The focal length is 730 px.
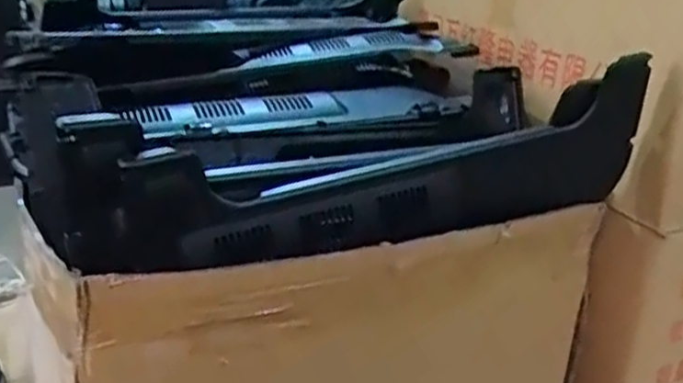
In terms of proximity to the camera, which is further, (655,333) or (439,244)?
(655,333)

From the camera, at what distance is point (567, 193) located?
2.242ft

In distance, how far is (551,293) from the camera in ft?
2.401

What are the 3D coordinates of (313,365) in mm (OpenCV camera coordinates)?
(-24, 149, 624)

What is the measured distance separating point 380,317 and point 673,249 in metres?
0.321

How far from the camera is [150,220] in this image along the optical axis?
1.803ft

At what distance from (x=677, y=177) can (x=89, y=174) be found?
0.533 meters

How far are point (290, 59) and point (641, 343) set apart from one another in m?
0.493

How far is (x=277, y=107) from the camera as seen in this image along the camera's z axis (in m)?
0.720

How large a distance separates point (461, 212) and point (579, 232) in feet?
0.516

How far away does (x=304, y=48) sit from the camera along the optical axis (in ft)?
2.714

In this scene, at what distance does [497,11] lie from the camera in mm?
888

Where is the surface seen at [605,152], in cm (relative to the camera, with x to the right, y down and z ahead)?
(24.8, -3.6, 68.6)

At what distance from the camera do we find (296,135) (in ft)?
2.225

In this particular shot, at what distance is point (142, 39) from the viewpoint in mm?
793

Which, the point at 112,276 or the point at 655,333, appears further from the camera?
the point at 655,333

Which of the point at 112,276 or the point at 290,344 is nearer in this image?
the point at 112,276

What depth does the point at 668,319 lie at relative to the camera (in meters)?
0.778

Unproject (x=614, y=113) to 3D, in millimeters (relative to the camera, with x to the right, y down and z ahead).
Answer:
(251, -72, 670)

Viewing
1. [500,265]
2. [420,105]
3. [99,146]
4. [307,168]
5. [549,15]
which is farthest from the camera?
[549,15]

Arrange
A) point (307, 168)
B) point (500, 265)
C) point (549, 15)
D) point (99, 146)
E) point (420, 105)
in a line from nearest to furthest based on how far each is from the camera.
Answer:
point (99, 146) → point (307, 168) → point (500, 265) → point (420, 105) → point (549, 15)

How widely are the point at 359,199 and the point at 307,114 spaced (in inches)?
6.37

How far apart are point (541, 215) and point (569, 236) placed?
0.051 metres
